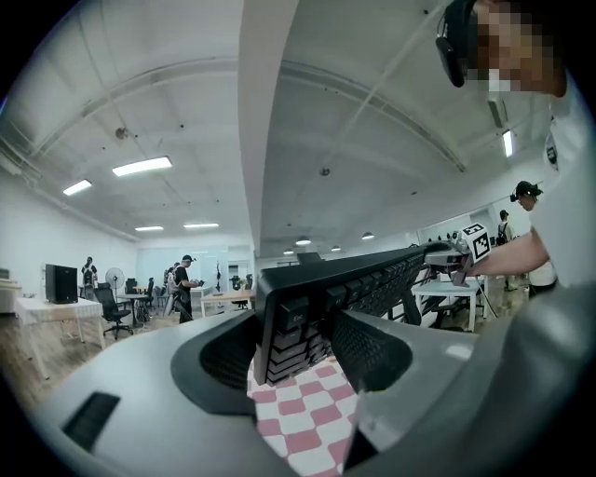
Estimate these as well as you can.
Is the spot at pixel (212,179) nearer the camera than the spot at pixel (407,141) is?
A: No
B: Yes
A: No
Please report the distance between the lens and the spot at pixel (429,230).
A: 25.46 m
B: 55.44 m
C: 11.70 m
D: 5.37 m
D: 5.37 m
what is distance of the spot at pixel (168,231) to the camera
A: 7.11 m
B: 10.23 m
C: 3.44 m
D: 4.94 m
D: 4.94 m
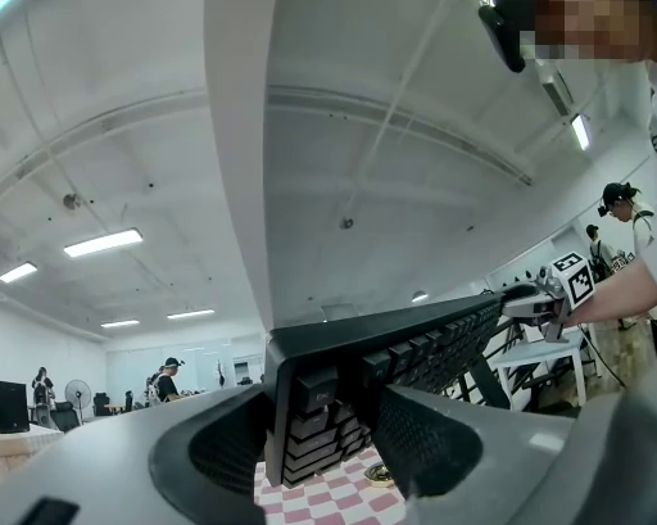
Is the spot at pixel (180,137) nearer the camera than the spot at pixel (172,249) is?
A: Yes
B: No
A: Yes
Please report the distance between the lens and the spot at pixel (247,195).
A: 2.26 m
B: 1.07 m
B: 1.07 m
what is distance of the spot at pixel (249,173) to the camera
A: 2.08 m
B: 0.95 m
B: 0.95 m
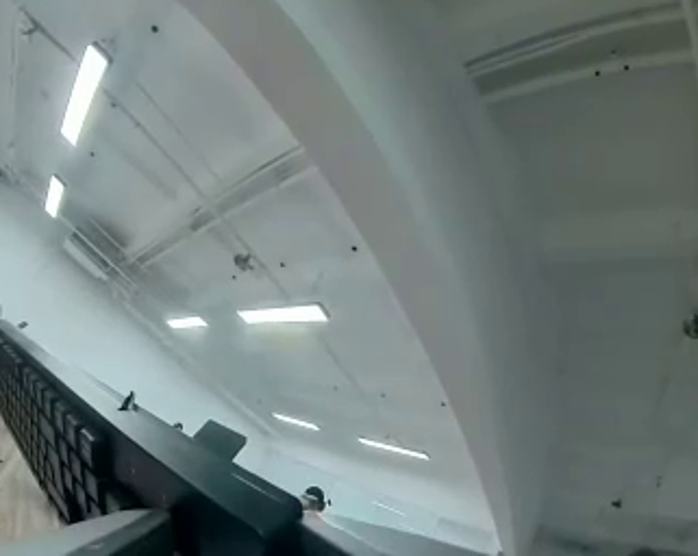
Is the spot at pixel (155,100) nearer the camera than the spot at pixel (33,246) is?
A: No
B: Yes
B: Yes
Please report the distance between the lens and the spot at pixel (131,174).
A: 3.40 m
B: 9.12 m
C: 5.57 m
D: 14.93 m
A: 3.40 m
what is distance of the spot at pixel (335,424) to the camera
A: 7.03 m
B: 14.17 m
A: 7.03 m
